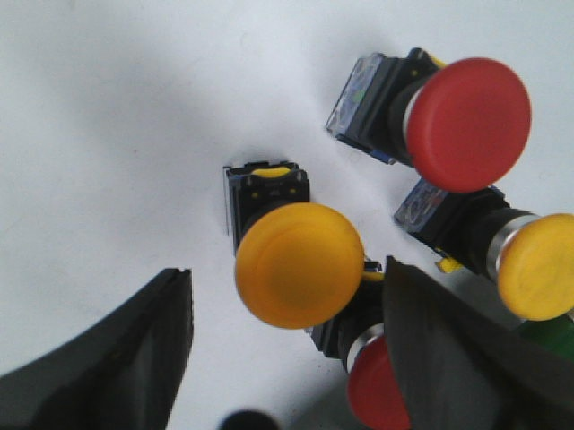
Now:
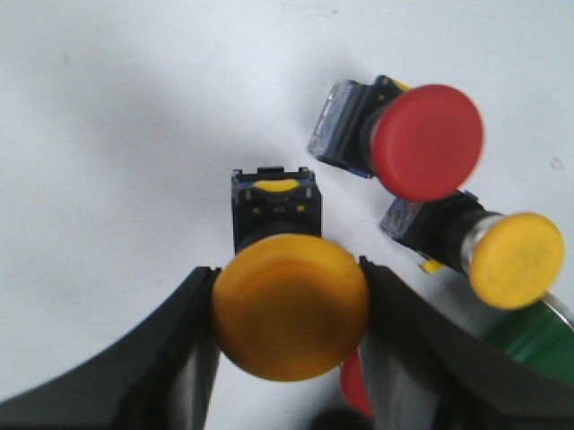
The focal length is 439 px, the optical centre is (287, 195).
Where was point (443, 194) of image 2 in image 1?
[480, 186]
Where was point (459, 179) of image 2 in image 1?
[502, 169]
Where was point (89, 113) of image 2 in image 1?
[90, 66]
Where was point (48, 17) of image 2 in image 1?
out of view
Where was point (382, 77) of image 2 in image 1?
[417, 50]
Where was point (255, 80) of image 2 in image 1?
[275, 45]
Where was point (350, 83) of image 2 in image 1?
[378, 57]
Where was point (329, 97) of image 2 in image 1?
[353, 71]
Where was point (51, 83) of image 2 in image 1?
[50, 29]
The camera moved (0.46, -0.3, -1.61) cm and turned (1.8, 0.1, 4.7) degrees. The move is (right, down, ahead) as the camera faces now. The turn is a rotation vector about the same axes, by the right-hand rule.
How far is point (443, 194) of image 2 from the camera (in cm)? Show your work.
In image 1: (480, 186)
Lens distortion: small
Corrected for the turn = (480, 186) rotated by (-1.8, -0.1, -4.7) degrees = (478, 184)
Parallax in x = 478 − 443 = 35 px
Pixels from centre = 478 − 287 = 191 px
Depth = (focal length × move right − pixels from centre × move ahead) / parallax = (439 × 0.46 − 191 × (-1.61)) / 35 = (201.94 − (-307.51)) / 35 = 509.45 / 35 = 14.6 cm
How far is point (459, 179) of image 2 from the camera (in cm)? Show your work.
In image 1: (502, 169)
Lens distortion: small
Corrected for the turn = (502, 169) rotated by (-1.8, -0.1, -4.7) degrees = (498, 165)
Parallax in x = 498 − 459 = 39 px
Pixels from centre = 498 − 287 = 211 px
Depth = (focal length × move right − pixels from centre × move ahead) / parallax = (439 × 0.46 − 211 × (-1.61)) / 39 = (201.94 − (-339.71)) / 39 = 541.65 / 39 = 13.9 cm
